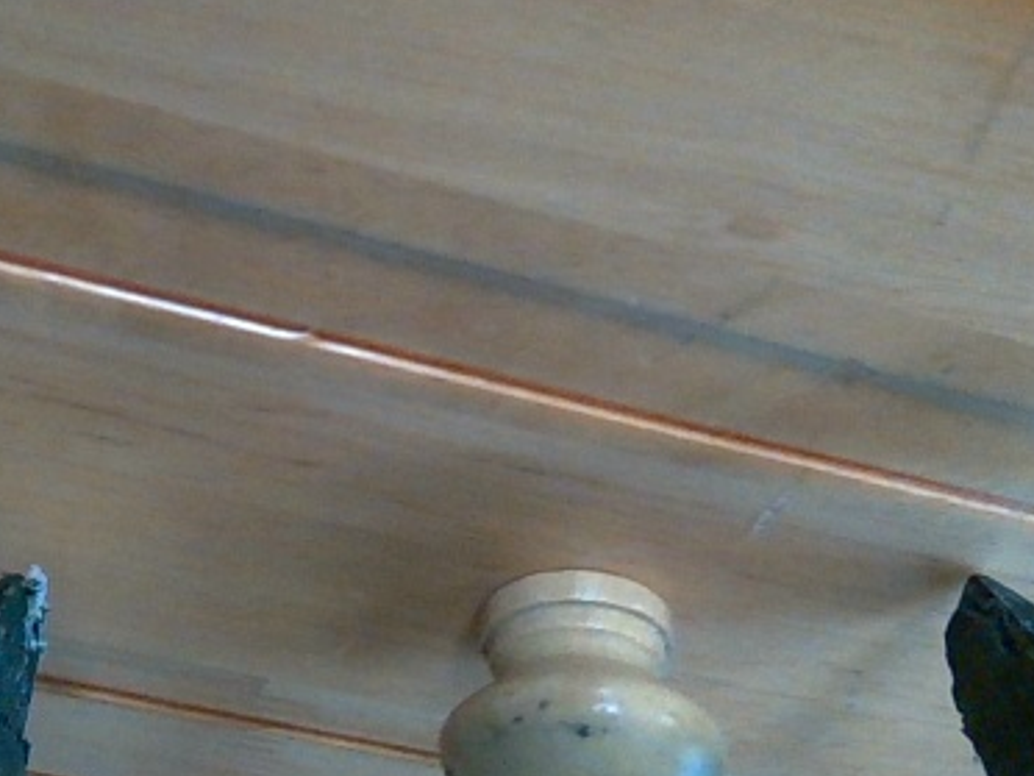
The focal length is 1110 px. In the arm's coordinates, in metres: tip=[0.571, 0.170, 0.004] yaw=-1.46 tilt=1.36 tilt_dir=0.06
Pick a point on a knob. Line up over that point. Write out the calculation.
Knob: pixel (582, 727)
Spot straight below the gripper: (470, 604)
Gap right in the picture ~ 0.009 m
Gap up in the picture ~ -0.011 m
Picture right, in the arm's axes = (cos(yaw), sin(yaw)) = (cos(-1.46), sin(-1.46)) = (0.111, -0.994)
Picture up, in the arm's axes = (-sin(yaw), cos(yaw)) = (0.994, 0.111)
Move = gap right * picture right + gap up * picture up = 0.009 * (0.111, -0.994) + (-0.011) * (0.994, 0.111) = (-0.010, -0.010) m
Target = tip + move = (0.571, 0.170) + (-0.010, -0.010) = (0.561, 0.160) m
Length of the move = sqrt((-0.010)**2 + (-0.010)**2) = 0.014 m
Lined up before the move (within 0.02 m)? 0.014 < 0.02, so yes
